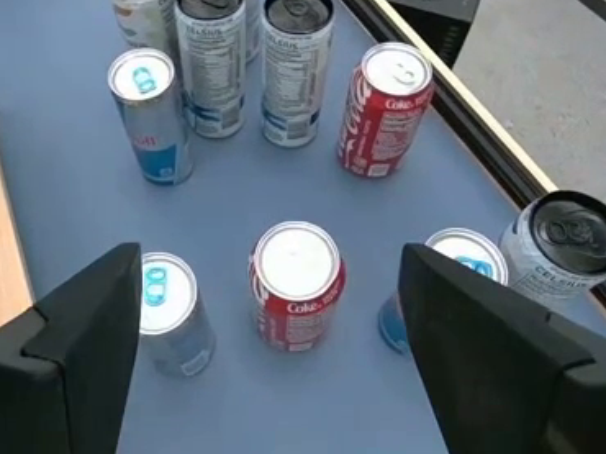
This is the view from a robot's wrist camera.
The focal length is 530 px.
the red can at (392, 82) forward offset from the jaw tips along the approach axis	31.0 centimetres.
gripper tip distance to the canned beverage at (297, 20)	32.7 centimetres.
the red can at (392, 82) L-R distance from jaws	Right: 11.2 centimetres.
